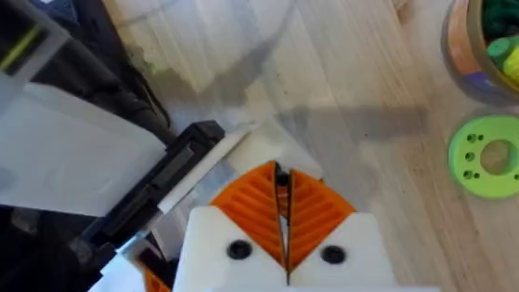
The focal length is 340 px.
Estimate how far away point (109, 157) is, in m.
0.173
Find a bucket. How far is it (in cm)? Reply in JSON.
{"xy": [476, 71], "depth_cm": 29.4}
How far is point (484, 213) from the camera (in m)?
0.378
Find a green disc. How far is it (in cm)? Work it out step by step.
Pixel: (497, 185)
Opposite edges: (496, 115), (496, 197)
Apparent span = 197 - 115 = 82 px
Physical span: about 8.5 cm
Depth = focal length * physical span / apparent span = 340 * 8.5 / 82 = 35.2 cm
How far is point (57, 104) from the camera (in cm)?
13.8
